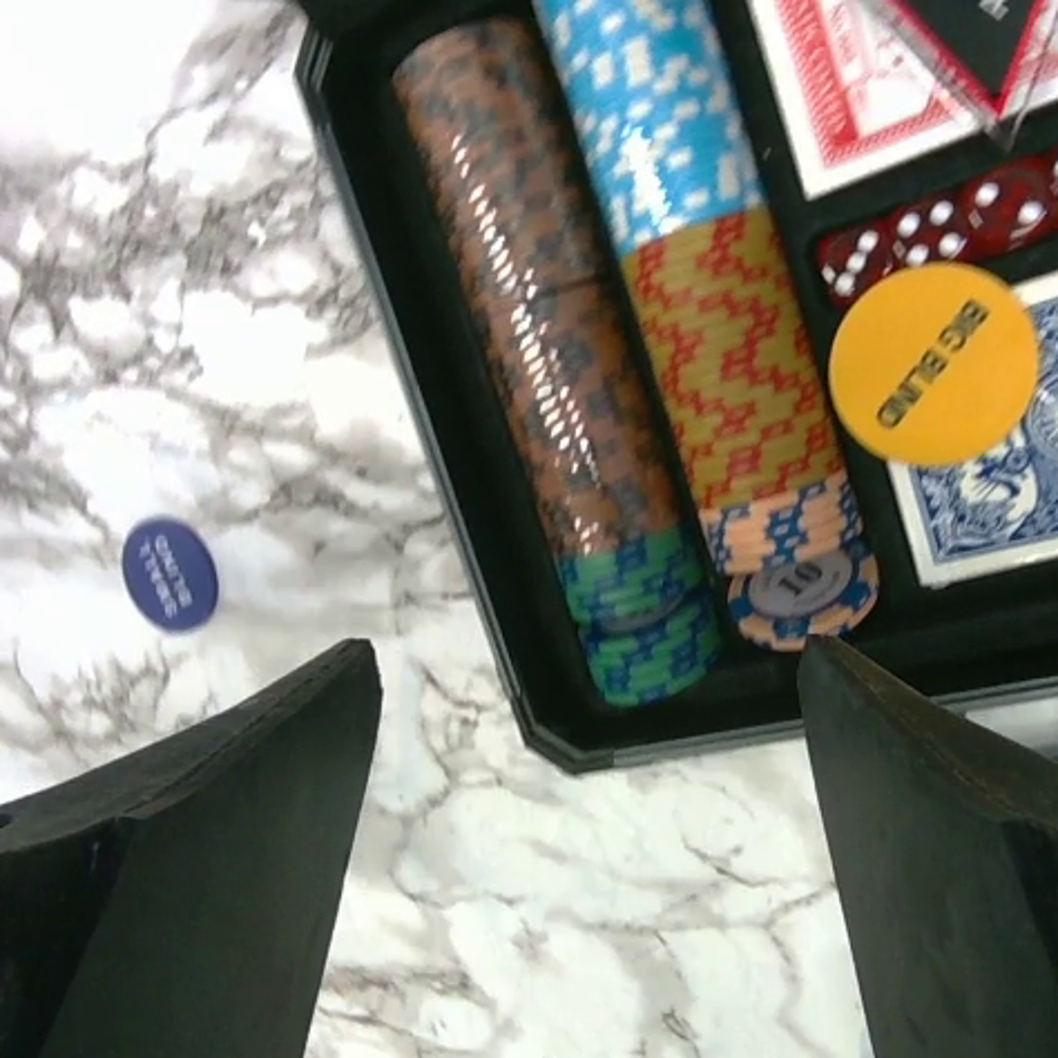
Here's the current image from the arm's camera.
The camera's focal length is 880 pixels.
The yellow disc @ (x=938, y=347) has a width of 4.7 cm.
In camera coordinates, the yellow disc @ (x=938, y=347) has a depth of 20.6 cm.
